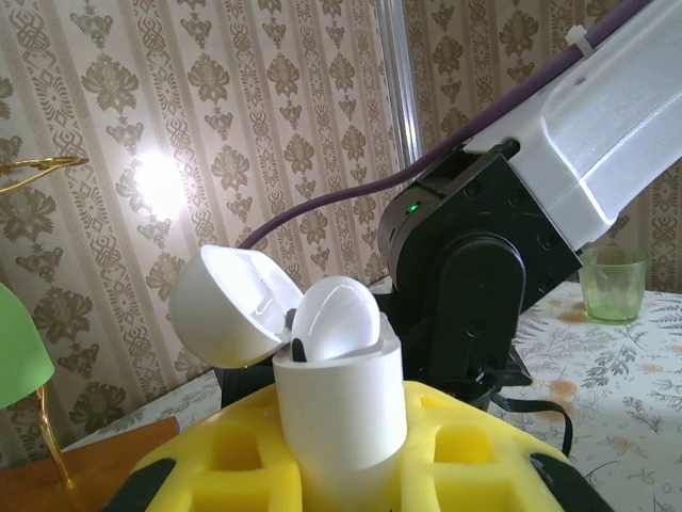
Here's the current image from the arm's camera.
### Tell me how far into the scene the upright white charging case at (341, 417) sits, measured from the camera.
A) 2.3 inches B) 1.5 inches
A

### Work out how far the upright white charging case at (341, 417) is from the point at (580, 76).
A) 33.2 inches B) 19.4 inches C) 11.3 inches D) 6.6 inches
D

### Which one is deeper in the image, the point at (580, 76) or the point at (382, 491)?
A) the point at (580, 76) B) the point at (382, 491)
A

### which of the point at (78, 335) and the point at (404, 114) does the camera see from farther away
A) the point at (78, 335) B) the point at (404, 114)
B

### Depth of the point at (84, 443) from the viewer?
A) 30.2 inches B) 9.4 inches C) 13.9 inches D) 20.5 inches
D

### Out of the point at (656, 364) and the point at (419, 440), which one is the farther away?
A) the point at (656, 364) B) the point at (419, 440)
A

